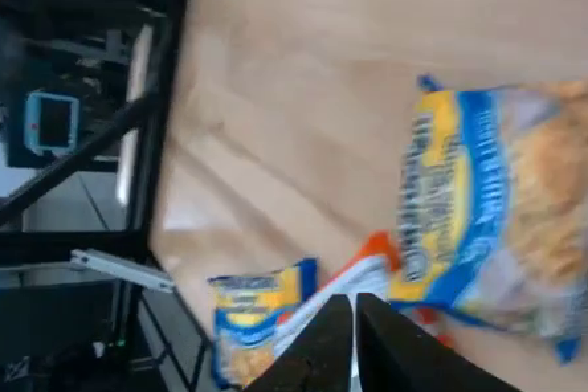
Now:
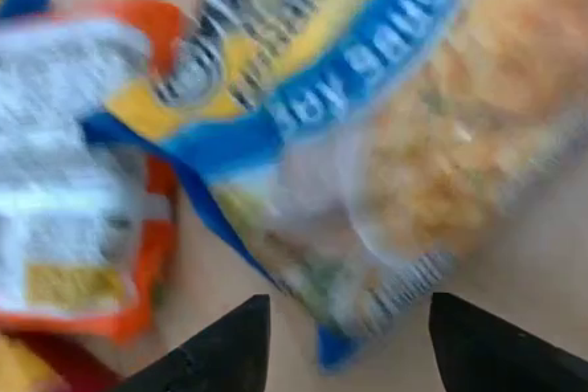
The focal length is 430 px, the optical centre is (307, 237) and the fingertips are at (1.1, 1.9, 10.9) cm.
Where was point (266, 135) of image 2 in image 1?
[467, 270]
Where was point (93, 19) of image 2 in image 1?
[357, 261]
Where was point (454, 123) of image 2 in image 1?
[542, 222]
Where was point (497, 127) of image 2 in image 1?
[562, 213]
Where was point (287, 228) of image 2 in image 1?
[503, 305]
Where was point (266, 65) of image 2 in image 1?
[446, 239]
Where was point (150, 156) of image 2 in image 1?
[419, 309]
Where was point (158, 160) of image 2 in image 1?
[423, 309]
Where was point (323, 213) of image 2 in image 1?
[514, 290]
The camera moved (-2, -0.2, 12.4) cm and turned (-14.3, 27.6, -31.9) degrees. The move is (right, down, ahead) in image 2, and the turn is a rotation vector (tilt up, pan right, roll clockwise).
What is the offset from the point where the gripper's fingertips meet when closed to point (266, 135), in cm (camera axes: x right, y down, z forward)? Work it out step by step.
Match in image 1: (467, 270)
Lens distortion: small
Without the rotation = (467, 270) rotated by (14.3, -27.6, 31.9) degrees = (252, 186)
Shift in y = 186 - 135 = 51 px
Pixels from centre = 186 - 237 = -51 px
Depth = (focal length * move down - pixels from centre * move ahead) / shift = (430 * (-0.2) - (-51) * 12.4) / 51 = (-86 - (-632.4)) / 51 = 546.4 / 51 = 10.7 cm
Right of the camera = (x - centre x) * depth / focal length = (266 - 307) * 10.7 / 430 = -1.0 cm
Down from the camera = (y - centre y) * depth / focal length = (135 - 237) * 10.7 / 430 = -2.5 cm
Offset = (right, down, depth) - fingertips = (-1.0, -2.5, 10.7) - (1.1, 1.9, 10.9) = (-2.1, -4.4, -0.2) cm
Between the fingers? no
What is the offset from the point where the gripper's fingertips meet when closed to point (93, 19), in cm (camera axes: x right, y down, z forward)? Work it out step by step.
Match in image 1: (357, 261)
Lens distortion: small
Without the rotation = (357, 261) rotated by (14.3, -27.6, 31.9) degrees = (161, 118)
Shift in y = 118 - 19 = 99 px
Pixels from centre = 118 - 237 = -119 px
Depth = (focal length * move down - pixels from centre * move ahead) / shift = (430 * (-0.2) - (-119) * 12.4) / 99 = (-86 - (-1475.6)) / 99 = 1389.6 / 99 = 14.0 cm
Right of the camera ~ -7.1 cm
Down from the camera ~ -7.2 cm
Offset = (right, down, depth) - fingertips = (-7.1, -7.2, 14.0) - (1.1, 1.9, 10.9) = (-8.2, -9.1, 3.1) cm
Between the fingers? no
